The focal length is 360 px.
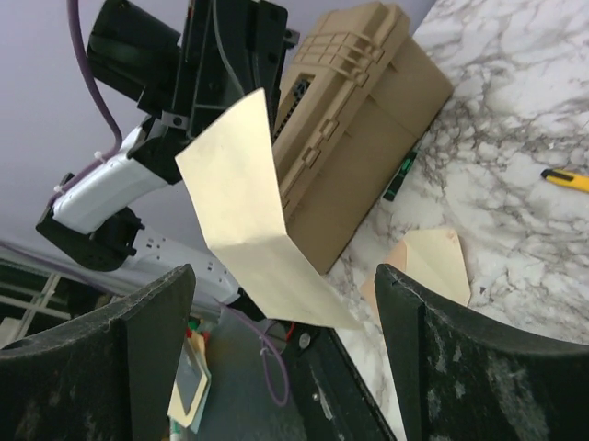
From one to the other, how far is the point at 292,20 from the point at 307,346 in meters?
0.665

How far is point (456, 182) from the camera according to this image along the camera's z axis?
53.6 centimetres

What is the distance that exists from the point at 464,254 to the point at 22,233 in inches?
33.90

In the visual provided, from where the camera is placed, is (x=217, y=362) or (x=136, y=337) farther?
(x=217, y=362)

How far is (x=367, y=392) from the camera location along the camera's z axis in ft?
1.680

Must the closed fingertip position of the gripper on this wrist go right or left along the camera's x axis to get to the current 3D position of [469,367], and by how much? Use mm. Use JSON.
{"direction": "right", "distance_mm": 38}

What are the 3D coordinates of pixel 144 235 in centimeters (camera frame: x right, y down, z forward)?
(-23.5, 1.9, 55.3)

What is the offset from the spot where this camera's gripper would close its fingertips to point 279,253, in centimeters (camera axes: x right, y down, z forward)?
(-0.4, -0.2, 5.6)

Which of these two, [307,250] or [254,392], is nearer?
[307,250]

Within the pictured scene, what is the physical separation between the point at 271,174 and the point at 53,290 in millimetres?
2781

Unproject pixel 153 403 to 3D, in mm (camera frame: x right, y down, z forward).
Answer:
(-43, 54, 106)

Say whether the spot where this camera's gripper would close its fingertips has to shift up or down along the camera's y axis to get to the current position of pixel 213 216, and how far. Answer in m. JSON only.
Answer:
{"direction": "up", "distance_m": 0.024}

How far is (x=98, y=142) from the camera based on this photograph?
28.84 inches

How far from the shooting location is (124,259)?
1.725 ft

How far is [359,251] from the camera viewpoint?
2.130 feet

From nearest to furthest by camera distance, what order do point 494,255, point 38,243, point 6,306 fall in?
point 494,255, point 38,243, point 6,306

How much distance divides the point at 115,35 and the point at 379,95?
1.284ft

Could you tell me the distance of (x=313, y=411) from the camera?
577 millimetres

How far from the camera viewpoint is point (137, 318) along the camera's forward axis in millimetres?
97

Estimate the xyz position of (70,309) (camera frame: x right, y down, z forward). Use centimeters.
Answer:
(-151.3, 57.5, 238.0)

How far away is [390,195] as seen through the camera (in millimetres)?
629

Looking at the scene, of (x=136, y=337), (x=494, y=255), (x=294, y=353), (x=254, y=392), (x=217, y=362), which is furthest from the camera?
(x=217, y=362)

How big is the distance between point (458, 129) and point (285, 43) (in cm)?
41.1

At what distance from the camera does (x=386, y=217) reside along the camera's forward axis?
627mm

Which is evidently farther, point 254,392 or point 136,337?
point 254,392

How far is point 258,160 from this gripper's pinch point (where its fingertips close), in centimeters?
6.7

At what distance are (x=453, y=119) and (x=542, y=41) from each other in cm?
15.4
